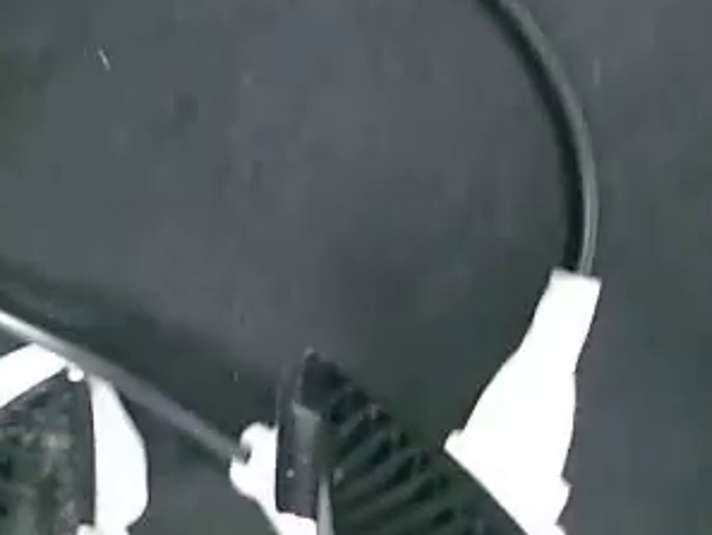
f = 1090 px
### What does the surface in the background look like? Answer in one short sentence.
It is a plain, dark grey surface.

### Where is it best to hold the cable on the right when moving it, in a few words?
By the white end piece

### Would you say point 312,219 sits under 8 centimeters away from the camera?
no

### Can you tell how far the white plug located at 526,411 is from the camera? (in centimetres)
19.7 centimeters

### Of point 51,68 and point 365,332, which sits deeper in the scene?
point 365,332

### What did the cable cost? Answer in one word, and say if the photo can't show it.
Unknown

